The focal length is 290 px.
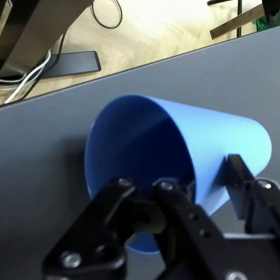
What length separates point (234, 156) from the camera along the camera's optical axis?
0.520 ft

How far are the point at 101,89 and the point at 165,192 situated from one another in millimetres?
134

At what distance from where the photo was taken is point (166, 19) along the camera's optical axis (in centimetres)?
124.2

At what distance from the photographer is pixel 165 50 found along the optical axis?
1.227 meters

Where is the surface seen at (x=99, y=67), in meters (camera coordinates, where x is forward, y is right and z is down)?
(1.024, -0.141, -0.254)

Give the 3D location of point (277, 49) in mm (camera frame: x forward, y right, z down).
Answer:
(362, 181, -119)

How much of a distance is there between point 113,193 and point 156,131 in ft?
0.377

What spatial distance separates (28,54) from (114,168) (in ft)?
1.809

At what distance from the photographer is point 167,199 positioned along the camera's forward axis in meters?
0.114

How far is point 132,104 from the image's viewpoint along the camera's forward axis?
18.6 centimetres

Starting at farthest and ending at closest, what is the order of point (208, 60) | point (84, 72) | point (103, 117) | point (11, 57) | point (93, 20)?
point (93, 20) > point (84, 72) > point (11, 57) > point (208, 60) > point (103, 117)

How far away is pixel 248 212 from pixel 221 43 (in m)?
0.231

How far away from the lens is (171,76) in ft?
0.875

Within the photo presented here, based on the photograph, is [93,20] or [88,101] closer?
[88,101]

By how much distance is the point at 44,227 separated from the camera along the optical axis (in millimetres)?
202

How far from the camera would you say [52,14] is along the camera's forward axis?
1.533ft

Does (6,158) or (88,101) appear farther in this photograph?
(88,101)

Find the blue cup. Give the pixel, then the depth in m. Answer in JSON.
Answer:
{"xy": [216, 128], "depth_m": 0.168}
